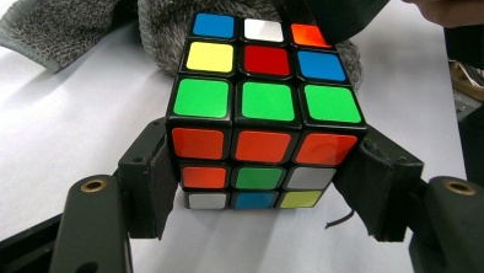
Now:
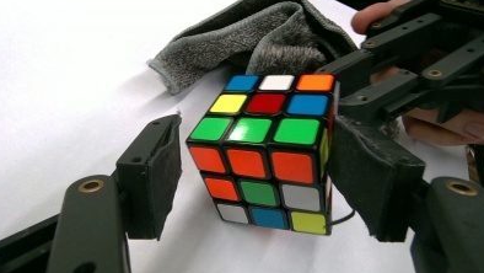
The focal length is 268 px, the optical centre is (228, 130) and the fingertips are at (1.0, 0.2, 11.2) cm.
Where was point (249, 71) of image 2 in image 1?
[143, 19]
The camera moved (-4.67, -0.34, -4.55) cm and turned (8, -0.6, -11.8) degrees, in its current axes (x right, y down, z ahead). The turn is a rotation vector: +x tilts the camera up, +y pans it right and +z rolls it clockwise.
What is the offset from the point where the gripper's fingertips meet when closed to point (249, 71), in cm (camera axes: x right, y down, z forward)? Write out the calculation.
In image 1: (143, 19)
Lens distortion: small
Without the rotation = (143, 19) rotated by (-8, 0.6, 11.8) degrees = (170, 47)
Disparity in x = 170 − 249 = -79 px
Pixels from centre = 170 − 228 = -58 px
Depth = (focal length × move right − pixels from centre × move ahead) ÷ disparity = (268 × (-4.67) − (-58) × (-4.55)) ÷ (-79) = (-1251.56 − 263.9) ÷ (-79) = -1515.46 ÷ (-79) = 19.2 cm
Right of the camera = (x − centre x) × depth ÷ focal length = (249 − 228) × 19.2 ÷ 268 = 1.5 cm
Down from the camera = (y − centre y) × depth ÷ focal length = (71 − 130) × 19.2 ÷ 268 = -4.2 cm
From the fingertips = (right, down, depth) − fingertips = (1.5, -4.2, 19.2) − (1.0, 0.2, 11.2) = (0.5, -4.4, 8.0) cm
Would closing now pinch that exact spot? no
